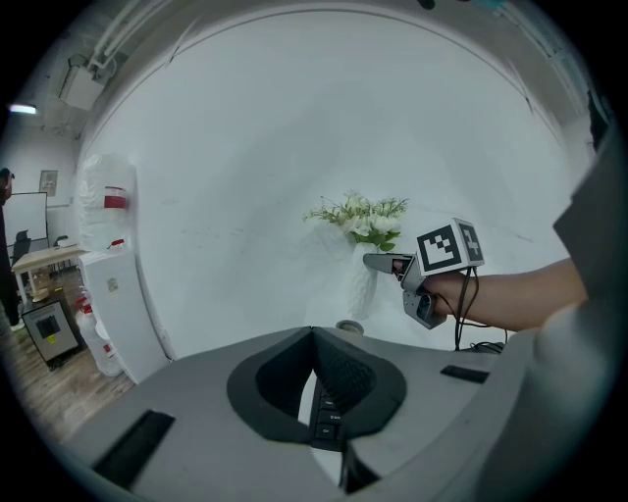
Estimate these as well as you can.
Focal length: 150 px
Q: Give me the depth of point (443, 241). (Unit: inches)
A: 6.8 inches
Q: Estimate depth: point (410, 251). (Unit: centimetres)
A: 39.8 centimetres
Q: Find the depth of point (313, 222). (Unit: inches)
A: 16.2 inches
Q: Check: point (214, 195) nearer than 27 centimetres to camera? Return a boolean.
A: False
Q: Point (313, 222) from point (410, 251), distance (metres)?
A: 0.302 metres
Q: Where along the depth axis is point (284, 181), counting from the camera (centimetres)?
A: 40.0 centimetres
